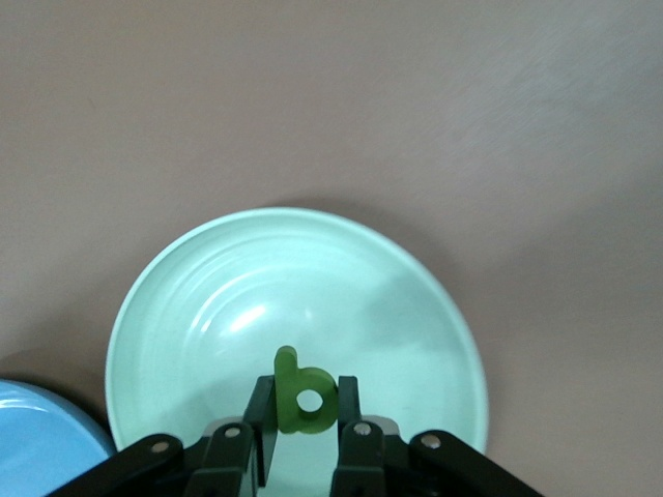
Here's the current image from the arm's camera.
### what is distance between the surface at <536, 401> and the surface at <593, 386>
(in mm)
29

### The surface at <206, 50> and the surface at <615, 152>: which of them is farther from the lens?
surface at <206, 50>

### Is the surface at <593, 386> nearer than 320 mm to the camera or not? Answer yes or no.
Yes

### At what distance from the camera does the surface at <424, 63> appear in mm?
203

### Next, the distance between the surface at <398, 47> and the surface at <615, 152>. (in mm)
118

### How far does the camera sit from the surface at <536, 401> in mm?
207

